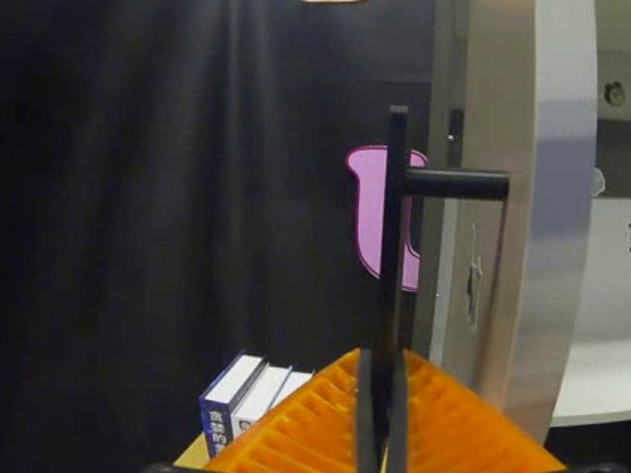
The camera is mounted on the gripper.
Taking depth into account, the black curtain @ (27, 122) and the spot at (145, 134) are 23.7 cm apart.
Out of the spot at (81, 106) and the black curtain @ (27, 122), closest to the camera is the black curtain @ (27, 122).
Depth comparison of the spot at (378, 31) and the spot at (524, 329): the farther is the spot at (378, 31).
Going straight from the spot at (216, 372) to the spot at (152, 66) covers 68.4 cm.
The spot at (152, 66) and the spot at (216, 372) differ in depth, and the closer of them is the spot at (152, 66).
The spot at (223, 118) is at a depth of 86.4 cm.
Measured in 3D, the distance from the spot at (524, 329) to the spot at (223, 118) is 84.0 cm.
